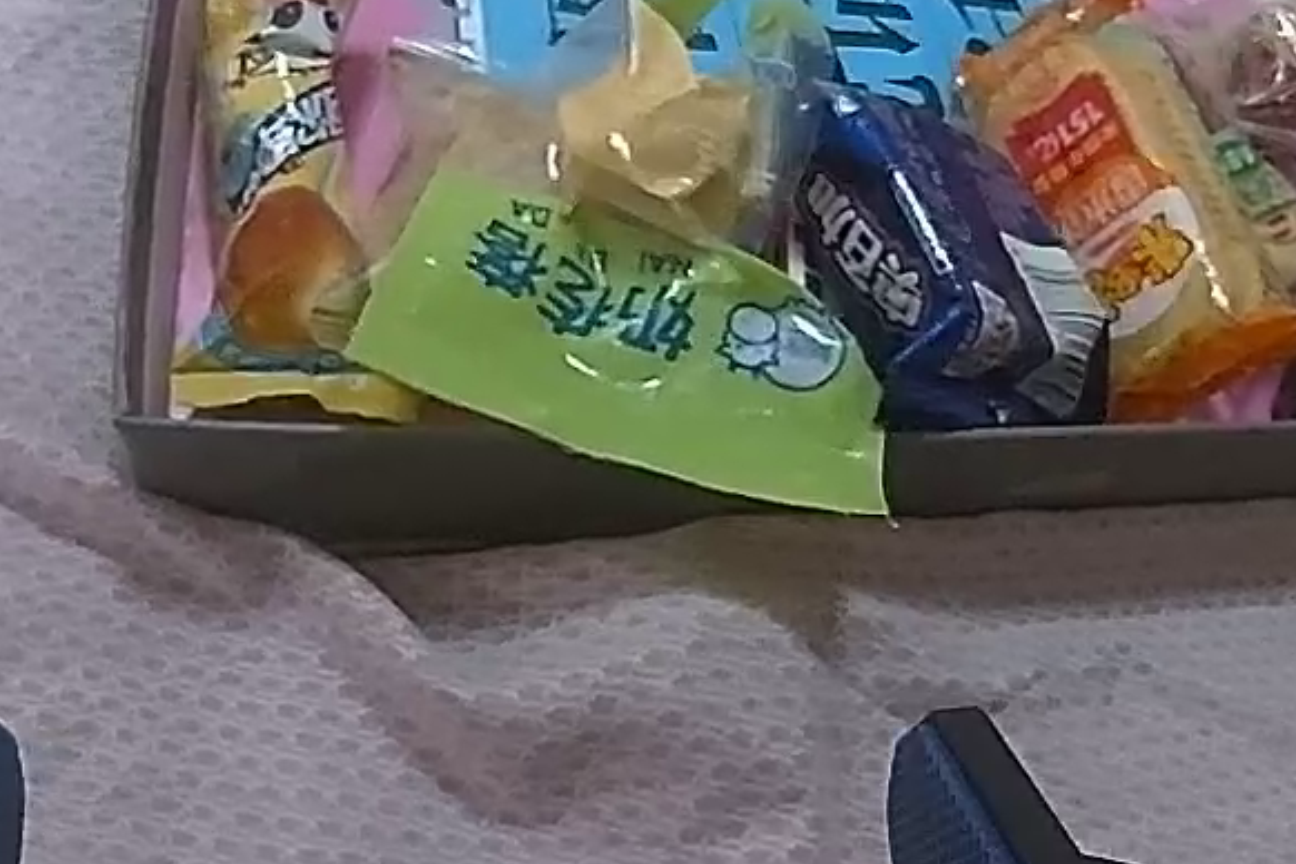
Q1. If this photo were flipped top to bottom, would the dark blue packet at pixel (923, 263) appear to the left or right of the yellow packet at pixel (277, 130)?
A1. Right.

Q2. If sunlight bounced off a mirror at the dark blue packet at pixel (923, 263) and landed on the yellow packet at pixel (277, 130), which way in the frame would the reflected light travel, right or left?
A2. Left.

